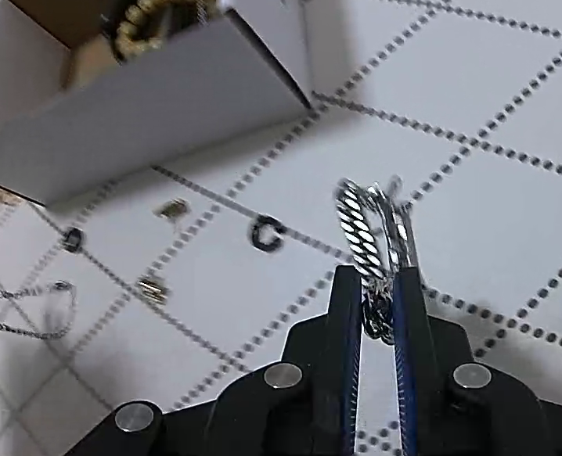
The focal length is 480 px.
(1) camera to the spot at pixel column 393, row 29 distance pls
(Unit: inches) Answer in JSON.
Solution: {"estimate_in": 7.5}
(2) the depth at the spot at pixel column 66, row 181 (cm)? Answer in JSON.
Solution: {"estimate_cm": 23.7}
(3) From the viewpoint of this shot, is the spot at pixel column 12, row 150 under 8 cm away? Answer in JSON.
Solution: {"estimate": false}
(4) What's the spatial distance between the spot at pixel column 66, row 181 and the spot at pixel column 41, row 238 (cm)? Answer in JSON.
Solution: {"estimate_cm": 4.8}
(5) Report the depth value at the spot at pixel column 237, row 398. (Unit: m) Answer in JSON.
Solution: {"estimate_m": 0.074}
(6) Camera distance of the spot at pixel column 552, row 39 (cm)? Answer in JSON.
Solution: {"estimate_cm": 15.7}
